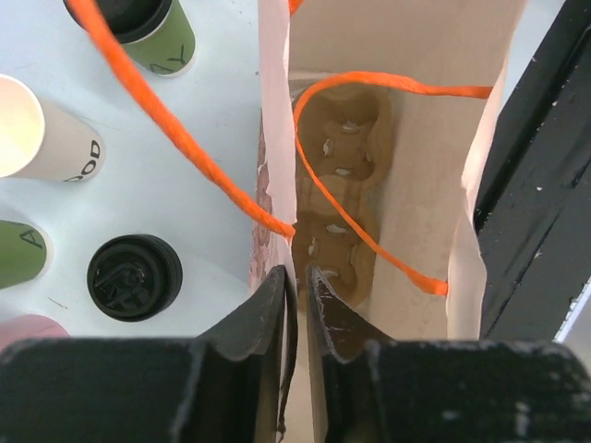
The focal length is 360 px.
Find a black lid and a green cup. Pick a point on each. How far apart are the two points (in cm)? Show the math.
Black lid: pixel (136, 271), depth ≈ 35.2 cm
Green cup: pixel (25, 246), depth ≈ 35.3 cm
Difference in the image plane ≈ 11.5 cm
Depth difference = 35.3 - 35.2 = 0.1 cm
Distance = √(difference in the image plane² + depth difference²) = √(11.5² + 0.1²) = 11.5 cm
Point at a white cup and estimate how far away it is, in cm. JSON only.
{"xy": [46, 145], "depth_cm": 29.6}
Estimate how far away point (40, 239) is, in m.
0.38
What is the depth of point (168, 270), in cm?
36.2
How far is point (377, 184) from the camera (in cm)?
34.7
